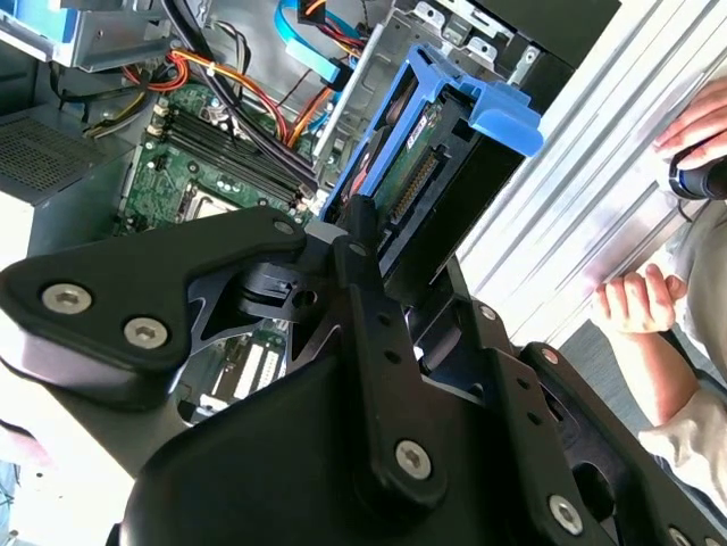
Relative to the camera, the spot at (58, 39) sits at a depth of 9.6 inches.
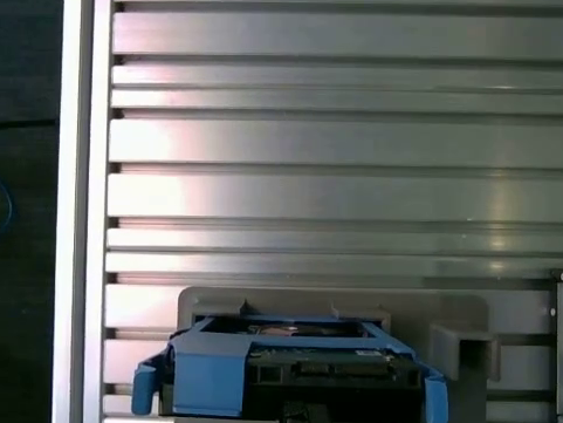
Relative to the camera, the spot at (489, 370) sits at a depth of 11.1 inches.
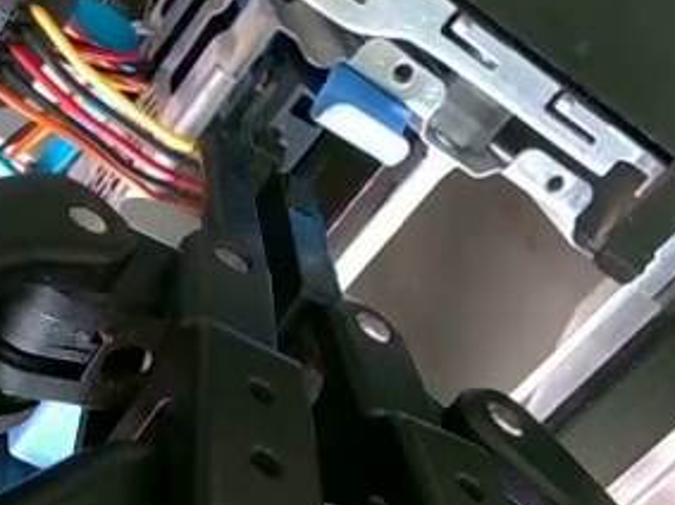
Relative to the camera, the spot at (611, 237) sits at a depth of 6.7 inches.
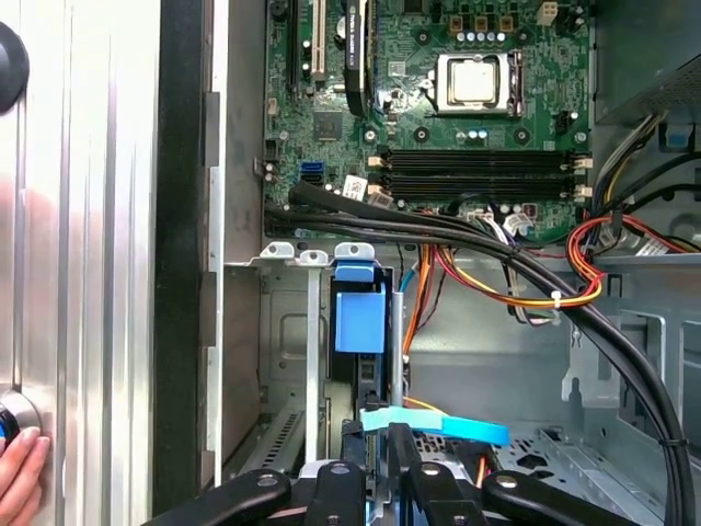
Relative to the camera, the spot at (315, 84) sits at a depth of 13.1 inches.
